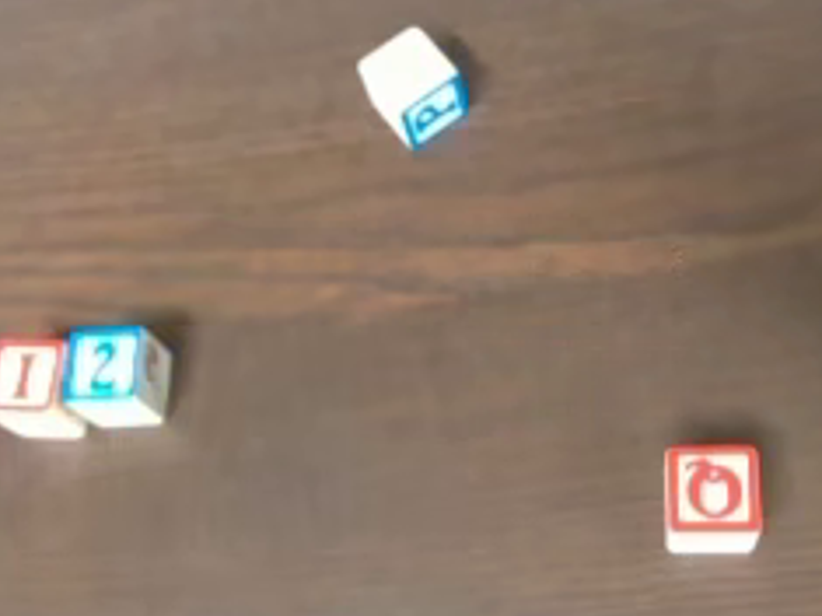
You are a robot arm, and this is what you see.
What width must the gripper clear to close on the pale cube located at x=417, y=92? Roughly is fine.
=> 3 cm
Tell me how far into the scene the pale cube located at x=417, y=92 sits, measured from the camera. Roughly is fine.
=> 45 cm
